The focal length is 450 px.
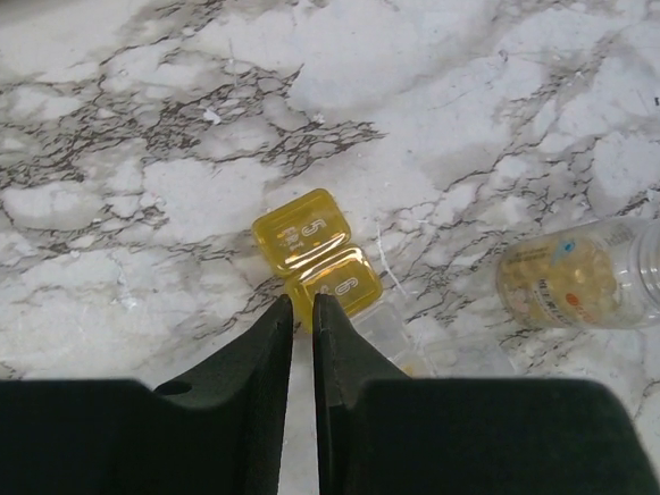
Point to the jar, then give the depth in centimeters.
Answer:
(577,278), 19.5 centimeters

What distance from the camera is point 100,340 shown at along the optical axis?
0.192 m

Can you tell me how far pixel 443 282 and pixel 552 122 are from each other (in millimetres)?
131

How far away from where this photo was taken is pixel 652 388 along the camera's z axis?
265mm

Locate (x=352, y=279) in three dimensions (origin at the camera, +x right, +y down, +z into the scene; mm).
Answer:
(10, 15, 201)

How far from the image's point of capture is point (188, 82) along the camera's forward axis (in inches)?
8.71

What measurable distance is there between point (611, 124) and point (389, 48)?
15.9 centimetres

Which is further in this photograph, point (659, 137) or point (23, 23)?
point (659, 137)

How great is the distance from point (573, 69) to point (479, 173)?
108mm

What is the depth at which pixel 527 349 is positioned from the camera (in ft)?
0.811

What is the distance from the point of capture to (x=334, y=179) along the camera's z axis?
0.765ft

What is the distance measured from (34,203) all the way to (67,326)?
0.056 m

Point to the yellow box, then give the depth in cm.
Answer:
(316, 249), 19.9 cm

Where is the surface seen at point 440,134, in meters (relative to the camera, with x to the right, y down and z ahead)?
(0.063, -0.065, 0.255)

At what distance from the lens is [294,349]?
0.699 feet

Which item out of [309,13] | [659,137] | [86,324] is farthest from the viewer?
[659,137]

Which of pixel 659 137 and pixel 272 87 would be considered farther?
pixel 659 137

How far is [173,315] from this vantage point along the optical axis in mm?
201

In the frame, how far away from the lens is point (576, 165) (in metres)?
0.278
